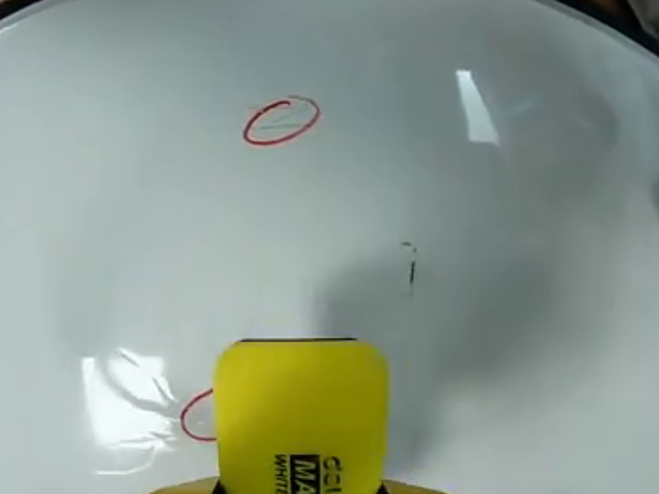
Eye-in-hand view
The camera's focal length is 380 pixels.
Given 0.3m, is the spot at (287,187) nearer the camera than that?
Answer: yes
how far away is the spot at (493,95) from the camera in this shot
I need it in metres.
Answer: about 0.209m
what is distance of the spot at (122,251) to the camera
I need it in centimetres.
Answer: about 17.9cm
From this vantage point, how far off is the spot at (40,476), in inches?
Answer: about 6.1in
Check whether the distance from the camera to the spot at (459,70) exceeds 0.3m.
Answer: no
